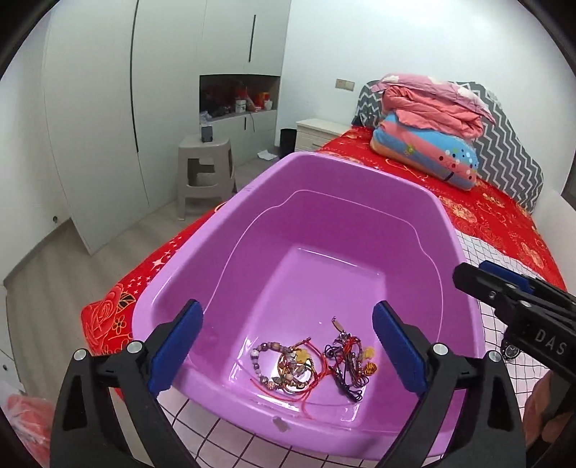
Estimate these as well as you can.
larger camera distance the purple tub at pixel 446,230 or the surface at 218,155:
the surface at 218,155
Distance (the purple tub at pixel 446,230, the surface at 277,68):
220.3 cm
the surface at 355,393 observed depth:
23.3 cm
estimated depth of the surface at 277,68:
165.8 cm
